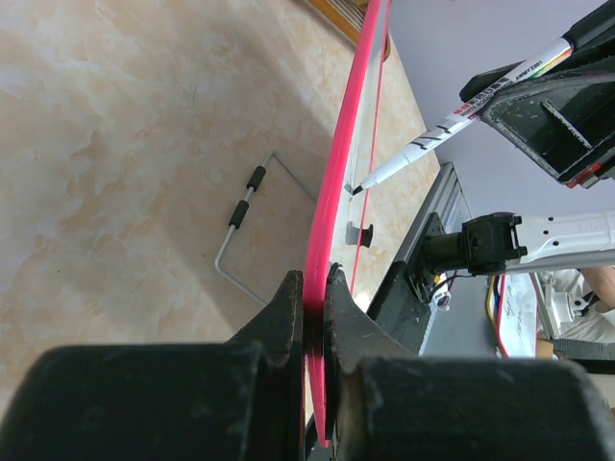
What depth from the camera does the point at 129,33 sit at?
11.14 inches

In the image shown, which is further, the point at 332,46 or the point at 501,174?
the point at 501,174

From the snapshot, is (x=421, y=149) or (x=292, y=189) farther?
(x=292, y=189)

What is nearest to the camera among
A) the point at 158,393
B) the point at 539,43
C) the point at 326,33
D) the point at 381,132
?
the point at 158,393

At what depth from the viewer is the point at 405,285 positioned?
57.1 cm

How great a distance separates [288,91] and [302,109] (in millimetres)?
26

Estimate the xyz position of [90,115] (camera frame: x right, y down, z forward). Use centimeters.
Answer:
(-15.0, -7.8, 25.1)

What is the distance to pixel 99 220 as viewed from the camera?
245 mm

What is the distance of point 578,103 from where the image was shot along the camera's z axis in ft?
0.656

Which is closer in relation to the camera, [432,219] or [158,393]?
[158,393]

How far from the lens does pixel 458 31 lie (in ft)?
2.348

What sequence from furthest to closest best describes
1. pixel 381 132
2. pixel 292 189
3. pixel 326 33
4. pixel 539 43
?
pixel 539 43 → pixel 381 132 → pixel 326 33 → pixel 292 189

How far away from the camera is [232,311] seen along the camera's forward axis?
0.317 meters

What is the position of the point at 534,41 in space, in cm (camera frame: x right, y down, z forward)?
(40.3, -34.3, 67.2)

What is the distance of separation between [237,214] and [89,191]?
0.397ft

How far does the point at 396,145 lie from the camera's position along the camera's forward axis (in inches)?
25.49

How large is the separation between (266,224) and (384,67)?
0.446 metres

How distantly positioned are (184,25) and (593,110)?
0.315m

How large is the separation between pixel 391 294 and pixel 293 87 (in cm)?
30.6

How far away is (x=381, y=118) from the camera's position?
61.5 centimetres

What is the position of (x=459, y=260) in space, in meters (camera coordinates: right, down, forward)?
(0.234, 0.047, 0.596)

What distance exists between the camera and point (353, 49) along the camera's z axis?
57.4 centimetres

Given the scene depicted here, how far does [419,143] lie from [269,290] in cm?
20.6
